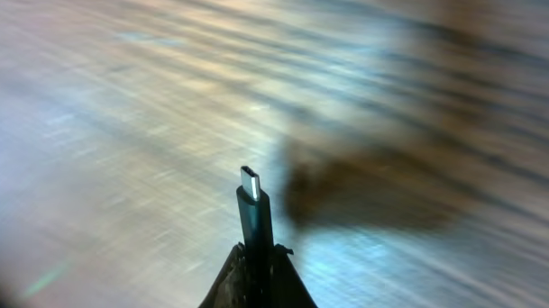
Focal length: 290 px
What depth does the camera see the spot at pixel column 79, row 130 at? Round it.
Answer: About 14 centimeters
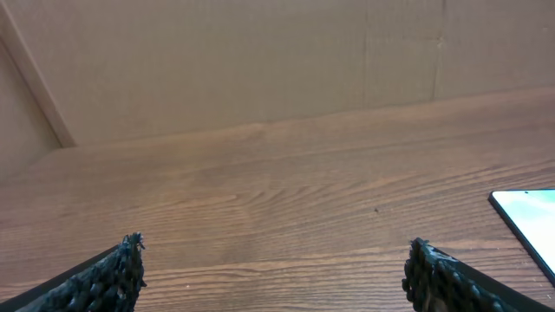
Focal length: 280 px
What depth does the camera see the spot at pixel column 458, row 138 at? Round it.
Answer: About 46 centimeters
